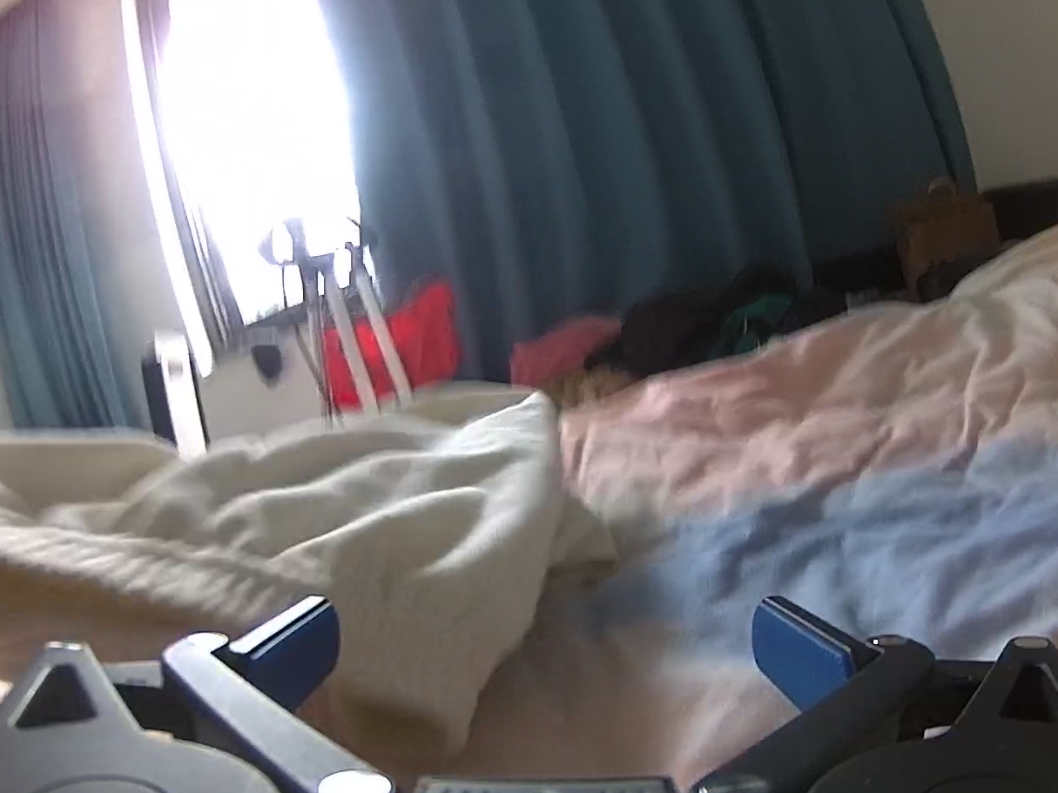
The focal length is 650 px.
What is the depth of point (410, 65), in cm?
154.8
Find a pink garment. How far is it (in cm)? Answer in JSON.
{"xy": [562, 351], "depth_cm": 149.5}
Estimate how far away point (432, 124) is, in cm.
159.0
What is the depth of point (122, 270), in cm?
188.2
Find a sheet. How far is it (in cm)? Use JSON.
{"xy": [979, 469], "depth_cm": 34.4}
